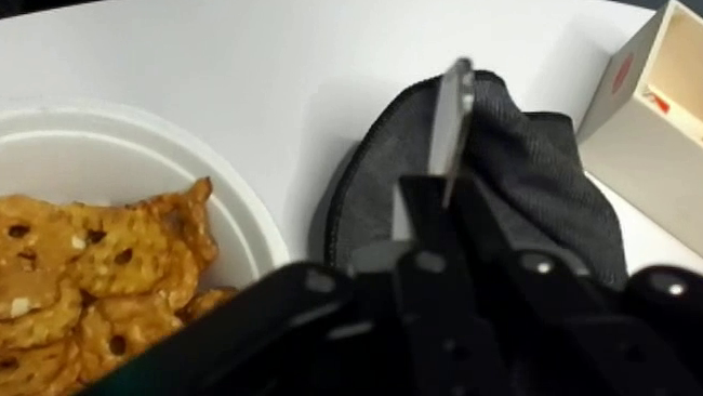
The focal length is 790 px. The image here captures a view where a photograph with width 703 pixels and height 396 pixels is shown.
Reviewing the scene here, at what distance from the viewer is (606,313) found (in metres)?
0.11

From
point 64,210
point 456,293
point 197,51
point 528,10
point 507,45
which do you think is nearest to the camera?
point 456,293

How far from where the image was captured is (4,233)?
286 millimetres

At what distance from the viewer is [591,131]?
49.5cm

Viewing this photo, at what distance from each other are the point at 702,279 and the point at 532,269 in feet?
0.08

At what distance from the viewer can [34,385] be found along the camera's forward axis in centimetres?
25.8

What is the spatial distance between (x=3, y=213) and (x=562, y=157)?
0.850ft

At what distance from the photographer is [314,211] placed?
39.2cm

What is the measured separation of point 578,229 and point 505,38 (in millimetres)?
193

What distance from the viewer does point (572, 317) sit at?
0.11m

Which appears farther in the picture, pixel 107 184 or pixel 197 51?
pixel 197 51

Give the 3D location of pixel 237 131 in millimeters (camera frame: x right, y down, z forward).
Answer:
(-58, -34, 399)

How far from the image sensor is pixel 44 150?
0.963 feet

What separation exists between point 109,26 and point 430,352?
0.35m

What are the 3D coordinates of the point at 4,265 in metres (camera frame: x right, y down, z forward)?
(-0.123, 0.024, 0.276)

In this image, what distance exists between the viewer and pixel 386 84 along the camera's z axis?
1.534 feet

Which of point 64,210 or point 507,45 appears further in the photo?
point 507,45

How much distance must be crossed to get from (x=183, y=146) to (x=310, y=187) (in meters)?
0.11

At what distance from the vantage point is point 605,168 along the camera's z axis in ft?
1.63

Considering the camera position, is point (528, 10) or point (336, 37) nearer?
point (336, 37)

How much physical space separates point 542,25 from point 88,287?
1.317 ft

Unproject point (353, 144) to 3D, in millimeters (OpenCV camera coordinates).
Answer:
(0, -29, 429)

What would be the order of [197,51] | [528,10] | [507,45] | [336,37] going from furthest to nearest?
[528,10], [507,45], [336,37], [197,51]
